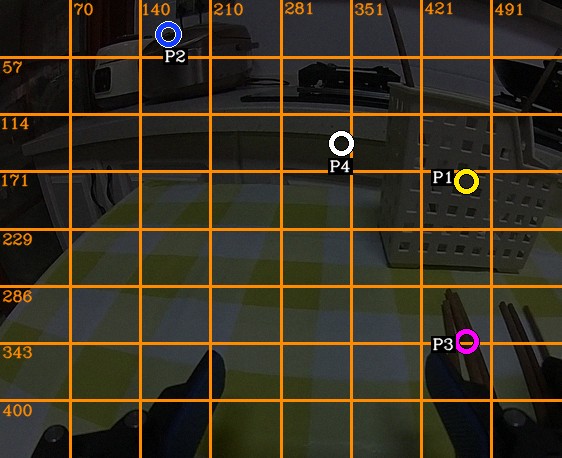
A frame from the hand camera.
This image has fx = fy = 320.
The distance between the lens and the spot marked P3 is 17 centimeters.
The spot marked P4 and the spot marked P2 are 61 centimeters apart.
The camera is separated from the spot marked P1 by 21 centimeters.
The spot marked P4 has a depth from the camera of 46 centimeters.
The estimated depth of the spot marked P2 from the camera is 69 centimeters.
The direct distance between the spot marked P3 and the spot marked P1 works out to 12 centimeters.
